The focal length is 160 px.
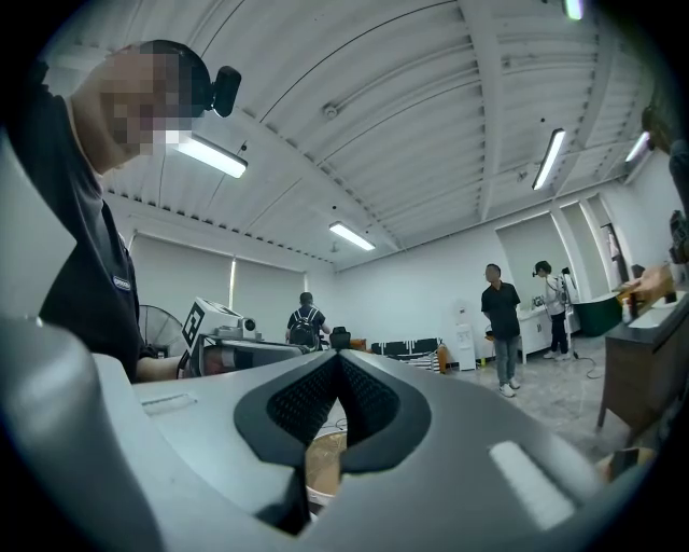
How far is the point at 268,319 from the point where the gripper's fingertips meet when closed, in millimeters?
3319

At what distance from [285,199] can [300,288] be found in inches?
86.84

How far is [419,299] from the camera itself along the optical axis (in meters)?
3.243

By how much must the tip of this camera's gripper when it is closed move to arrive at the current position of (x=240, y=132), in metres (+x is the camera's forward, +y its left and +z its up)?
(0.910, 0.885, 1.257)

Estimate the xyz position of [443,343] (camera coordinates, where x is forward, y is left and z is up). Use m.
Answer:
(2.742, -1.960, -1.436)

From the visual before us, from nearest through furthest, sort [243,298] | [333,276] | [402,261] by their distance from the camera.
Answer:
[243,298] → [402,261] → [333,276]

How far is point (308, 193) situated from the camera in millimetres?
1946

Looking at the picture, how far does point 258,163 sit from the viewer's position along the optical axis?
4.543ft

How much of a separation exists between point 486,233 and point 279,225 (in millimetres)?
3959

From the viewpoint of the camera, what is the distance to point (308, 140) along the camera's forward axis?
1.270m

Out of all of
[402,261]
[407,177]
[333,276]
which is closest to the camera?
[407,177]

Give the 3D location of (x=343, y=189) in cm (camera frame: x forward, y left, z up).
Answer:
(194.7, -1.1, 103.2)

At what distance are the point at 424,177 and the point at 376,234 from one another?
1507mm

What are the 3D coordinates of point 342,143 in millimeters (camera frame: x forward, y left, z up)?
(1346, 2, 1224)

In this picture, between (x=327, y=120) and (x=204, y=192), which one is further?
(x=204, y=192)

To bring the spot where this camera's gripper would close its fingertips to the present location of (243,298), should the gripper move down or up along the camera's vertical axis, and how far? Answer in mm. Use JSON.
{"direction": "down", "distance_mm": 452}

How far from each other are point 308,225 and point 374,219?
1100 millimetres

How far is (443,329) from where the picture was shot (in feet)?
9.302

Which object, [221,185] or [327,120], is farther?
[221,185]

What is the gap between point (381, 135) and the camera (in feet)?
4.193

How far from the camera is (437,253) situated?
3177 mm

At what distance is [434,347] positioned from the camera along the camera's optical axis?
2.803 m

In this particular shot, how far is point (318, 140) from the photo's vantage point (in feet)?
4.222

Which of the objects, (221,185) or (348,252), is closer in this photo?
(221,185)

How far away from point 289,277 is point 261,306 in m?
0.904

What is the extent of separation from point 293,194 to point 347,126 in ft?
3.439

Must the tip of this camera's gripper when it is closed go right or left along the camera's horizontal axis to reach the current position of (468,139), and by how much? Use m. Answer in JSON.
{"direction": "right", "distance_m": 1.400}
